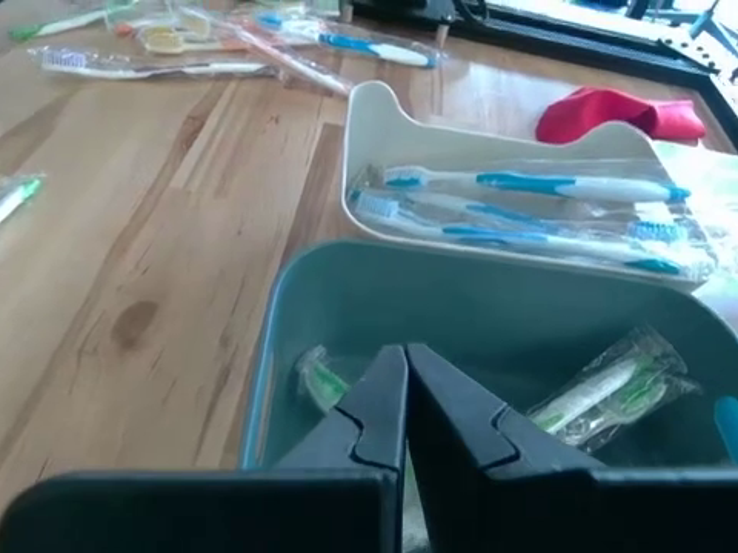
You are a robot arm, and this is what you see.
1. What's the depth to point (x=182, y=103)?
About 39.2 cm.
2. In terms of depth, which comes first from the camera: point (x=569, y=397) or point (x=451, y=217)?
Point (x=569, y=397).
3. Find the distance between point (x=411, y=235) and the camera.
About 29.8 cm.
